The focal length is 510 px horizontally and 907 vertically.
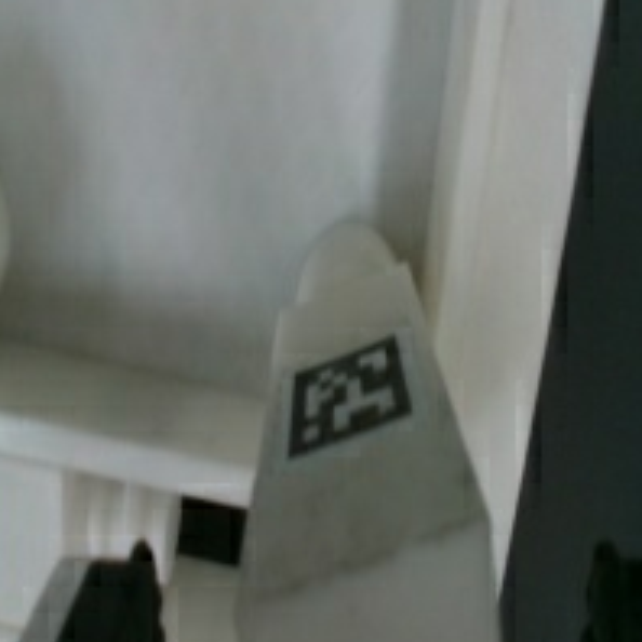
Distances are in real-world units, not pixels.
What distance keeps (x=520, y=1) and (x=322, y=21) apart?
2.01 inches

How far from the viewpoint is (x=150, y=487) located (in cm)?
14.9

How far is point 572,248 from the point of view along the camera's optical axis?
0.15 m

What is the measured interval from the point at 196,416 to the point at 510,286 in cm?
8.8

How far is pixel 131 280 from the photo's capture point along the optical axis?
15.3 cm

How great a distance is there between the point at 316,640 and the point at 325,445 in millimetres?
20

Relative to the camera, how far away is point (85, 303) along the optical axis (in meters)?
0.15

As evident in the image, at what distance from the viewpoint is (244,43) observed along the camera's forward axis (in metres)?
0.14

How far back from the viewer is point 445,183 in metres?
0.13

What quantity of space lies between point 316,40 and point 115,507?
0.09m

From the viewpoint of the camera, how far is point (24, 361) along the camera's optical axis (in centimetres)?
15.2

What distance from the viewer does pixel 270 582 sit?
0.06 m

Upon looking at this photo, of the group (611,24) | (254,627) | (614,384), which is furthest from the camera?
(614,384)

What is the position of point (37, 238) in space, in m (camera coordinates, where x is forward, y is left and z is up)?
(0.151, 0.081, 0.013)

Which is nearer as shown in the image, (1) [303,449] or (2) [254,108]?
(1) [303,449]

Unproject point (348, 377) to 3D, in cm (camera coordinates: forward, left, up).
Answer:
(9.0, -0.5, -0.6)

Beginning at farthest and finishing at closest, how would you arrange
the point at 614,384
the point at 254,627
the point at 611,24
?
1. the point at 614,384
2. the point at 611,24
3. the point at 254,627

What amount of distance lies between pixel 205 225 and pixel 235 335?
0.02 m

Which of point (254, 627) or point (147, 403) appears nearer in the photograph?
point (254, 627)

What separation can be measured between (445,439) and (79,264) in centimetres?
12.1

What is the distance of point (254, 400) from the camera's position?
6.23 inches

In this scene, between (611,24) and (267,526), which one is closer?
(267,526)

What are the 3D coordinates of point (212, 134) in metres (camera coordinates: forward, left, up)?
(0.144, 0.030, 0.029)
